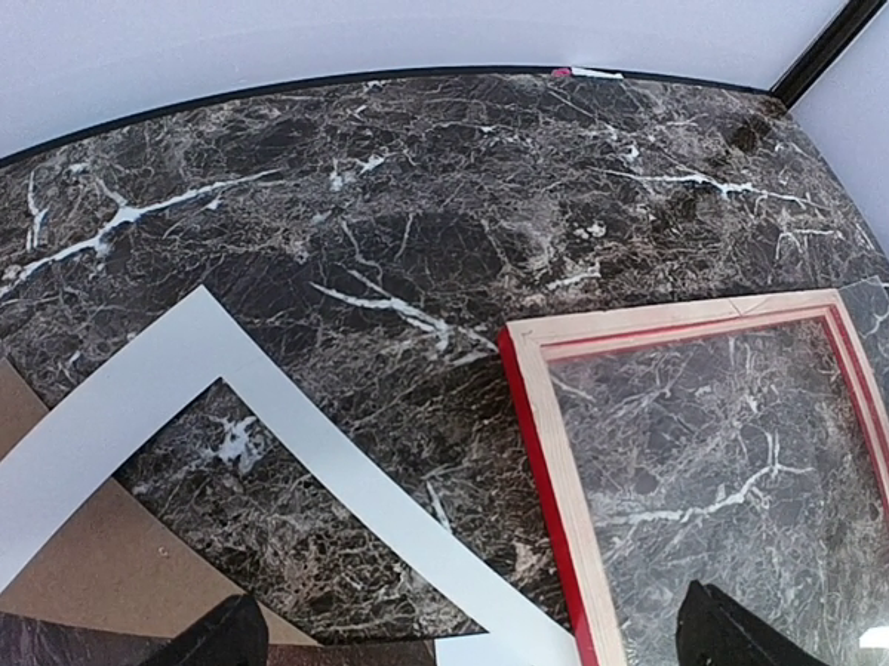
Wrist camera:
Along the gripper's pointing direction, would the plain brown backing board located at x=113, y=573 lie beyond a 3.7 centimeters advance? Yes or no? Yes.
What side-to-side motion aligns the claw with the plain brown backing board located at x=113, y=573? 16.6 centimeters left.
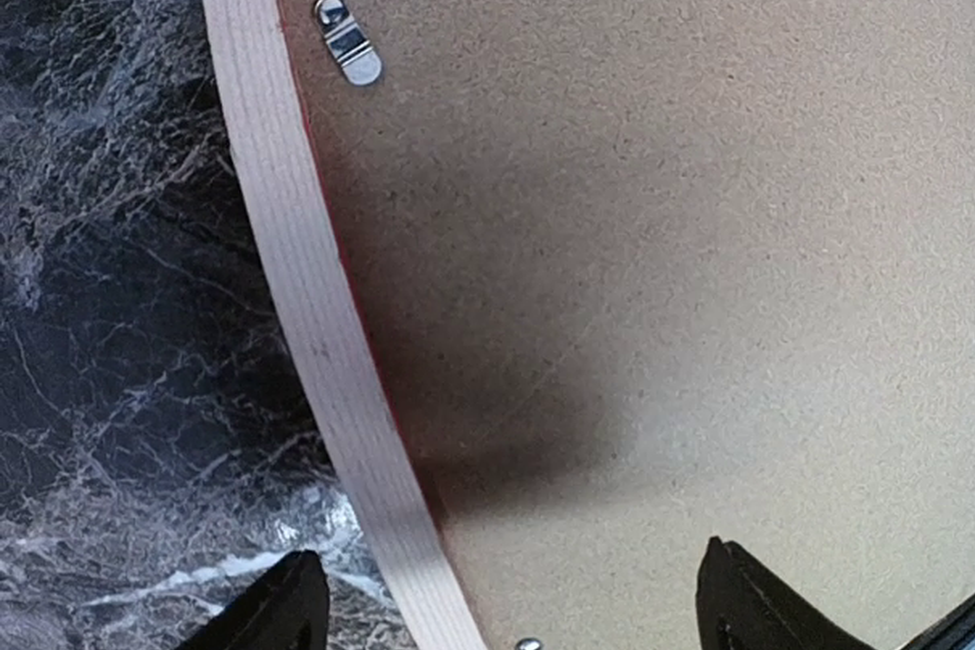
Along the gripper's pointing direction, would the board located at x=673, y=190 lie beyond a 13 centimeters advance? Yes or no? No.
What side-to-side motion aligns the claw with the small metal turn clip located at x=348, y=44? 3.5 centimeters left.
